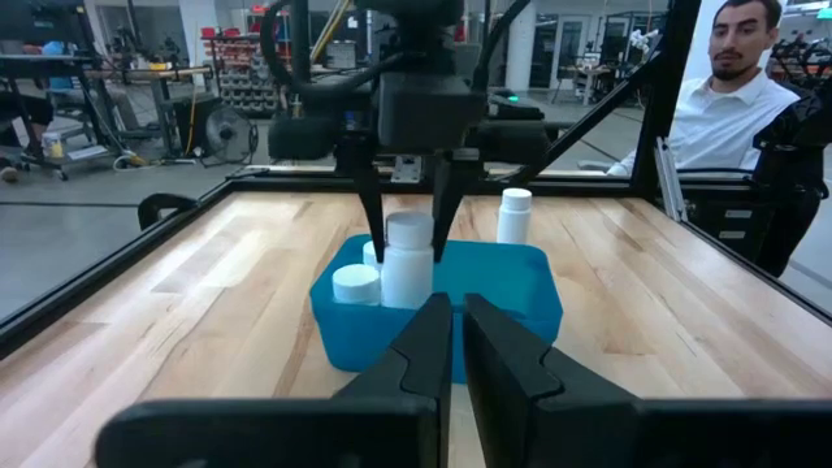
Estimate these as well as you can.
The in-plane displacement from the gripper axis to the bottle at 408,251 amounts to 0.019 metres to the left and 0.060 metres down.
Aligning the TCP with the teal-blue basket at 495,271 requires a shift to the right.
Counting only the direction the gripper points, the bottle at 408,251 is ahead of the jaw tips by 0.192 metres.
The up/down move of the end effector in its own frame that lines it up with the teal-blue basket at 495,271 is 0.117 metres down.
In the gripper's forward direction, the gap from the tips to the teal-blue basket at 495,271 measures 0.286 metres.
